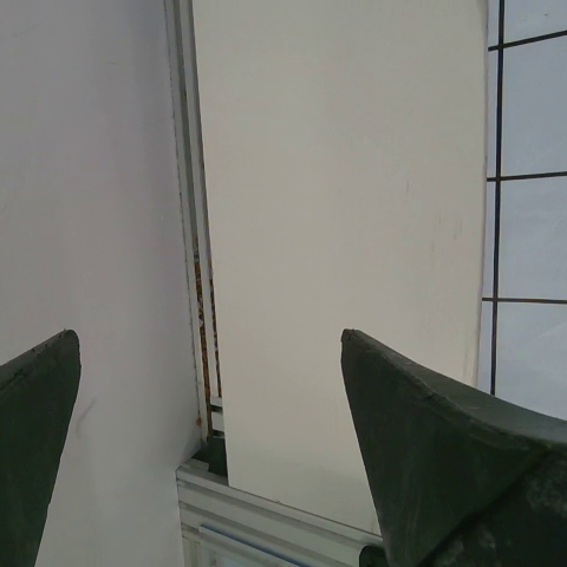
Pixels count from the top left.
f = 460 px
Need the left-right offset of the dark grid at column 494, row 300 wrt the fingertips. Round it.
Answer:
The lateral move that lines the hand up with the dark grid at column 494, row 300 is 8 inches to the right.
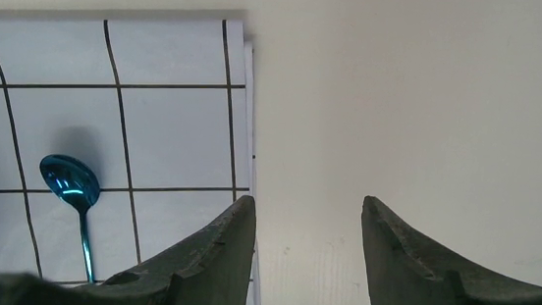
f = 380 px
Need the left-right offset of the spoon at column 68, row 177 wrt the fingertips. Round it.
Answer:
The lateral move that lines the hand up with the spoon at column 68, row 177 is 7 inches to the left.
